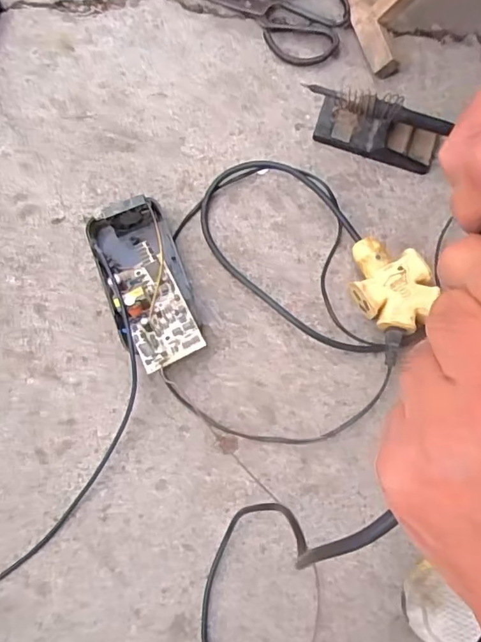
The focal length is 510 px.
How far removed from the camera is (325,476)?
54.6 cm

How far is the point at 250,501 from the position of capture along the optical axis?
540mm

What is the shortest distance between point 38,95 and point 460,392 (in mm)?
664

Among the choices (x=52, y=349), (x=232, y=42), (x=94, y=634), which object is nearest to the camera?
(x=94, y=634)

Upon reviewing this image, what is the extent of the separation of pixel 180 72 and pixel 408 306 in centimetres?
41.3

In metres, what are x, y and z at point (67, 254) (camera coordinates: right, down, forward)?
(-0.206, -0.079, 0.603)

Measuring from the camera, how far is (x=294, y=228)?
0.612m

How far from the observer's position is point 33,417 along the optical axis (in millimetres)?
563

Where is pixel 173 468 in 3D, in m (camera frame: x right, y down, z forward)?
(-0.072, 0.160, 0.548)

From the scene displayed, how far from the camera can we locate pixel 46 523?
1.758 ft

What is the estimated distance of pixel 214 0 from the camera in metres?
0.672

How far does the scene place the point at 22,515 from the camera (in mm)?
540

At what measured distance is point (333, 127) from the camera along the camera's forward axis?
0.622 meters

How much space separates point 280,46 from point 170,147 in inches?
7.78

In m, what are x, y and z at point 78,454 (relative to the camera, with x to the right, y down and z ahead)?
(-0.177, 0.146, 0.553)

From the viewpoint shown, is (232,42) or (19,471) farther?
(232,42)

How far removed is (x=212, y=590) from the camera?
1.713ft

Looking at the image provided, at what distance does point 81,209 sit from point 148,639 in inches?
18.84

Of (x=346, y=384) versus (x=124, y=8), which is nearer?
(x=346, y=384)

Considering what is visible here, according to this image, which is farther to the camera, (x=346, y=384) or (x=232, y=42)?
(x=232, y=42)

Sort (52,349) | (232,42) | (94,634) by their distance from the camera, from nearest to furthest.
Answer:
(94,634) → (52,349) → (232,42)

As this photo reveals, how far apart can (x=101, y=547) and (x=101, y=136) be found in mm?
477
